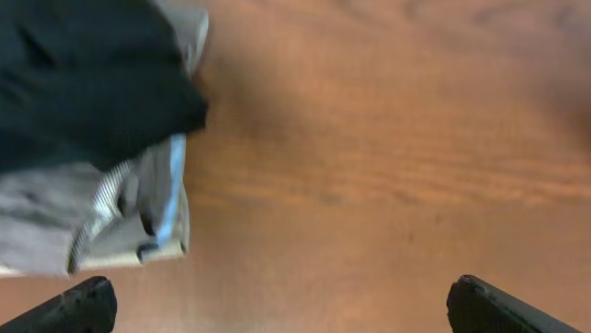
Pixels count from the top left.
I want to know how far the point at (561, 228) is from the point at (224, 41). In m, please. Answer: 0.433 m
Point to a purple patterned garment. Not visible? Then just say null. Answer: null
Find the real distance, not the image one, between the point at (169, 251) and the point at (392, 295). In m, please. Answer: 0.211 m
